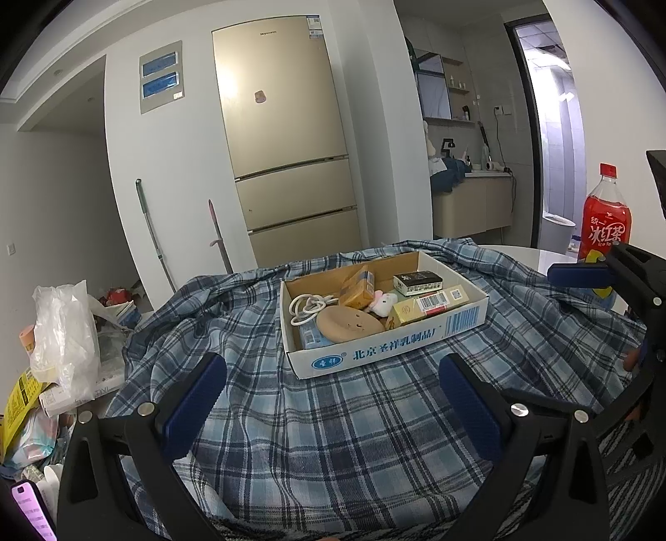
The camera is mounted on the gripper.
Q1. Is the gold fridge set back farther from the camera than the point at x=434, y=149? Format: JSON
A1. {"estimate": false}

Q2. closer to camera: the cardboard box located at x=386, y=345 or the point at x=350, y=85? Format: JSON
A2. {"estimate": "cardboard box located at x=386, y=345"}

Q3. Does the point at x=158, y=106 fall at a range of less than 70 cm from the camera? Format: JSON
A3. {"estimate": false}

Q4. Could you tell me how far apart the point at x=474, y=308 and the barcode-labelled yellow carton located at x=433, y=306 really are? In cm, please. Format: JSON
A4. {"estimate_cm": 6.1}

